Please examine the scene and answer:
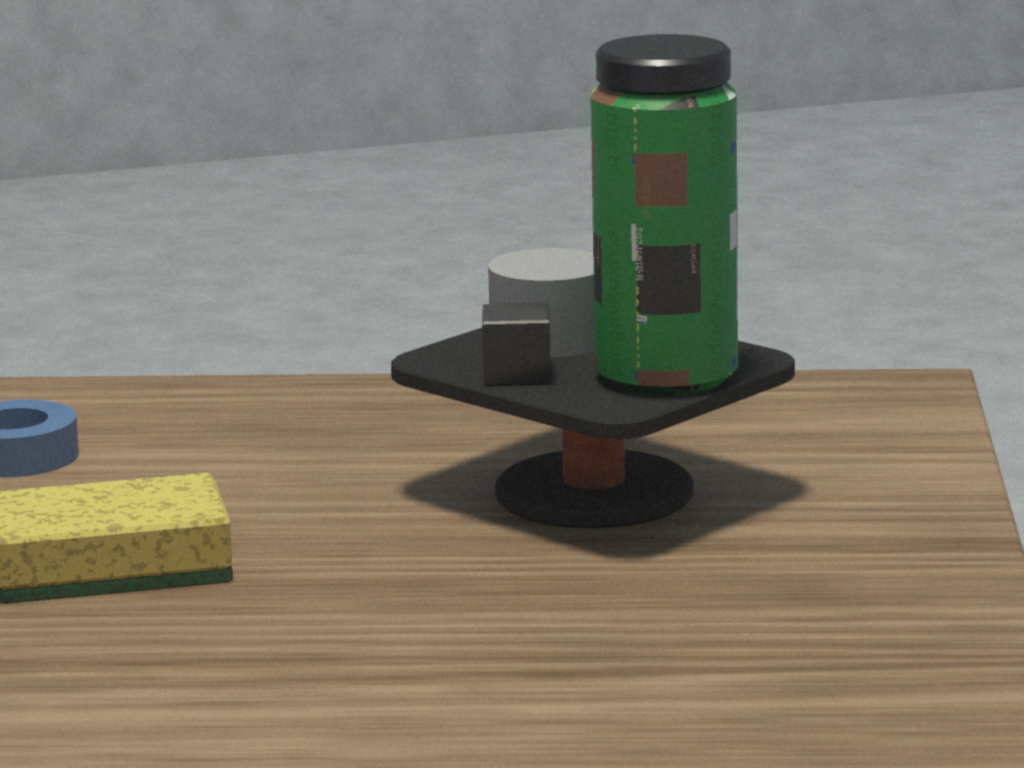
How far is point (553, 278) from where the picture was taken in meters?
1.454

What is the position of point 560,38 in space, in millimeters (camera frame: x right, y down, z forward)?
(72, -511, 4891)

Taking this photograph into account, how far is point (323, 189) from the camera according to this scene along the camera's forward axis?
4.618m

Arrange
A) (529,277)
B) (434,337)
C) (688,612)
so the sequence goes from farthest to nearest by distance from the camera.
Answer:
(434,337) > (529,277) > (688,612)

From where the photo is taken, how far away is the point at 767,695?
125.6 centimetres

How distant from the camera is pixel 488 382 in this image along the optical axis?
1.422m

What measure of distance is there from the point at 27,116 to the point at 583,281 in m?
3.337

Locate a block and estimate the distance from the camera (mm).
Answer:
[516, 344], 1417 mm

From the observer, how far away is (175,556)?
137.5 cm

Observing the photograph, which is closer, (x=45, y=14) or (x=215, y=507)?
(x=215, y=507)

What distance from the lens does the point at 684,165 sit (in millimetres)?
1370

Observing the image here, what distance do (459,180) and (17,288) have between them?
748 mm

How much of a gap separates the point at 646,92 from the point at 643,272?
0.077 metres

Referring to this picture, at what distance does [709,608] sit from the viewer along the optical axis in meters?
1.343

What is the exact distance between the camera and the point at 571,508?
1438 millimetres

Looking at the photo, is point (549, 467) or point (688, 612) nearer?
point (688, 612)

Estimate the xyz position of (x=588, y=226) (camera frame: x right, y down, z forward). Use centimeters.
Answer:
(10.2, -20.9, 439.2)

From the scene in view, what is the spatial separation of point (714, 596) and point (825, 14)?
3721 mm
